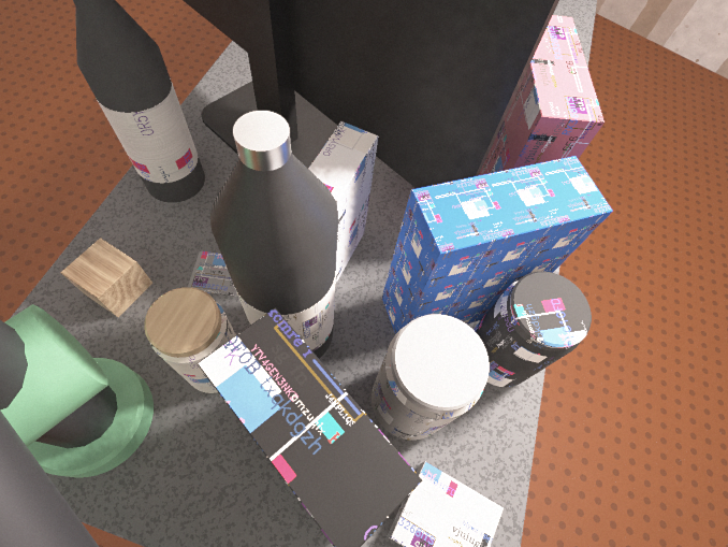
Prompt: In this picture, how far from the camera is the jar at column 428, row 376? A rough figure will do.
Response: Around 35 cm.

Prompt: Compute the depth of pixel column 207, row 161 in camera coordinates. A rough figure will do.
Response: Around 62 cm.

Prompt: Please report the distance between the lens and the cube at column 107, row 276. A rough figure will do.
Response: Around 47 cm.

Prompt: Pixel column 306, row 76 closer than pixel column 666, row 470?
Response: Yes.

